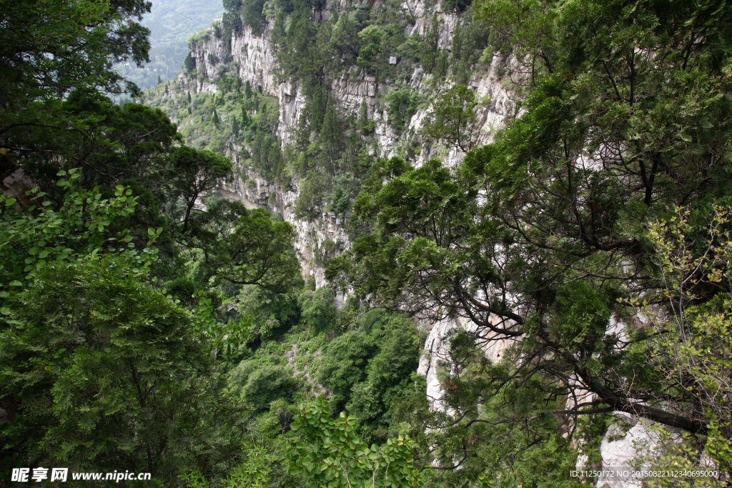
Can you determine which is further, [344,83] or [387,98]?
[344,83]

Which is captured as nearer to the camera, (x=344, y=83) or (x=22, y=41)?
(x=22, y=41)

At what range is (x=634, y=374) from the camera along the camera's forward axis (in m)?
3.20

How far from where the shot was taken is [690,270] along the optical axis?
293 centimetres

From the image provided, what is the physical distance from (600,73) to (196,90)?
80.0 metres

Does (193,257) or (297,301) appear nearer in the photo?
(193,257)

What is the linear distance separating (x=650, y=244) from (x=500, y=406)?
2.73 meters

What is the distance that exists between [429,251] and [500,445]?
259cm

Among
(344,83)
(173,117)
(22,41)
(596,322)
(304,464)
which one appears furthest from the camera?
(173,117)

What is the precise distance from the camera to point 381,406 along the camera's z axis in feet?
53.7

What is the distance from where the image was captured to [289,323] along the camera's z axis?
96.6 ft

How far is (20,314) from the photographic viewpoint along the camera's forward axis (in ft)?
8.00

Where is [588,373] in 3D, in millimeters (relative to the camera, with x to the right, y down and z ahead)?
(2276, 1322, 3537)

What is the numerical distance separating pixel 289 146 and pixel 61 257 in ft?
119

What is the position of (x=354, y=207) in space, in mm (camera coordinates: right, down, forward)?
(-150, -465, 4414)

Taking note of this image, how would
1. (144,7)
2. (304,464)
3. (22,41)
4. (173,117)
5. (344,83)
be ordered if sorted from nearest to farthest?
(304,464)
(22,41)
(144,7)
(344,83)
(173,117)

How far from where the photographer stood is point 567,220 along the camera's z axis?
13.4 feet

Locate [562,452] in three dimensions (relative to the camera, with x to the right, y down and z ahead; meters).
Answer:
(2.48, 2.64, 4.38)

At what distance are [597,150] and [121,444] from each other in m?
5.43

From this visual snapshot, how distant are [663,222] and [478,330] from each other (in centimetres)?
222

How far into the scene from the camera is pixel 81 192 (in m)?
3.29

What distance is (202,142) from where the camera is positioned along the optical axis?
5328 cm

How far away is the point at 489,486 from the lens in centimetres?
278
